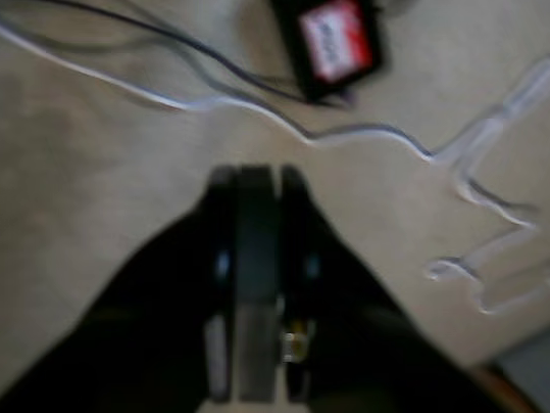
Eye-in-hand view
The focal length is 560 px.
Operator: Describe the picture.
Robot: A blurry view past a dark gripper shows a pale cord, a dark cord and a black object with a red and white label on a beige surface.
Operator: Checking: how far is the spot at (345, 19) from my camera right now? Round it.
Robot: about 0.58 meters
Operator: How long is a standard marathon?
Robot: About 42.2 kilometres
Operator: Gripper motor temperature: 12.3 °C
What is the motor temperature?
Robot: The gripper motor temperature is 12.3 °C.
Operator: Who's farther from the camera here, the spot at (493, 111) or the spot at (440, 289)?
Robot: the spot at (440, 289)
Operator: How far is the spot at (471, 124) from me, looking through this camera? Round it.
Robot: about 0.80 meters
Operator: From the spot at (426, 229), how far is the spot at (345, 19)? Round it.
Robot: about 0.44 meters
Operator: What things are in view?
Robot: Cords, a labelled black object, a dark gripper
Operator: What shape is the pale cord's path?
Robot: Wavy, with bends at one end
